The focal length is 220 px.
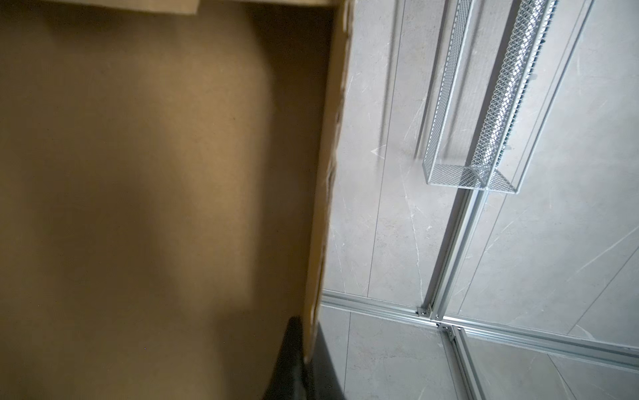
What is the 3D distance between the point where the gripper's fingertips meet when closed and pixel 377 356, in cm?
62.6

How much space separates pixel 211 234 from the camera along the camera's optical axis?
9.7 cm

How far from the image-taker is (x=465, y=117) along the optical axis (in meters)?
0.431

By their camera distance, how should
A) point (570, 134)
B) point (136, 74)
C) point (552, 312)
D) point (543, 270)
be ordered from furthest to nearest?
1. point (552, 312)
2. point (543, 270)
3. point (570, 134)
4. point (136, 74)

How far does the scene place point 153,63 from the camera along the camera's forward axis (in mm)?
74

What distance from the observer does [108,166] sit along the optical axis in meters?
0.088

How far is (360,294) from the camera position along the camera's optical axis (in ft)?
2.290

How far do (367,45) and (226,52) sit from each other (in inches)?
17.22

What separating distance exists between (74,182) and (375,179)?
0.506 metres

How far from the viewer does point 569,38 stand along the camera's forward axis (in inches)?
13.73

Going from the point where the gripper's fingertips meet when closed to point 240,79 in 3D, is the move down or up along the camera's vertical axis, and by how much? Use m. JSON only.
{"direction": "up", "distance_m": 0.088}

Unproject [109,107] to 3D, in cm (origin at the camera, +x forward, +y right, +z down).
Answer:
(8.0, -7.0, -3.1)

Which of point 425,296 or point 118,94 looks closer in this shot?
point 118,94

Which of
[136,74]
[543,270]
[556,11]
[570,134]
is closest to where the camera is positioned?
[136,74]

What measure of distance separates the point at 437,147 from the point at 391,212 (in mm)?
222

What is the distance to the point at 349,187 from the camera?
21.60 inches

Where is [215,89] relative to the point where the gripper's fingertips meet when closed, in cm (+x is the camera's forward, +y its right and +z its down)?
(-1.9, -2.9, -8.6)

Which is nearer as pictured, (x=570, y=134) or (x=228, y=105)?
(x=228, y=105)

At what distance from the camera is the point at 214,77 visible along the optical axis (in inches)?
2.92

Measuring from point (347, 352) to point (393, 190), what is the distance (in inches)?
16.46

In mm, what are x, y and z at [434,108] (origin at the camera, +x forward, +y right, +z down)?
(438, 253, -169)

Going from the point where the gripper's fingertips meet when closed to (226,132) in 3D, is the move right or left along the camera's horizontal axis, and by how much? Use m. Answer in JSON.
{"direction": "left", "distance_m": 0.027}

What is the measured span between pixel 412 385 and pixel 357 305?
21.4 centimetres

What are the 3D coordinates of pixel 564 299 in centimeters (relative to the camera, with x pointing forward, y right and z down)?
(54.2, 62.9, 22.3)

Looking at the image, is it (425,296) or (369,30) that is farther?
(425,296)

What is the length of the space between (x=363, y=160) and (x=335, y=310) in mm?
448

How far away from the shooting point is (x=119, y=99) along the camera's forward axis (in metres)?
0.079
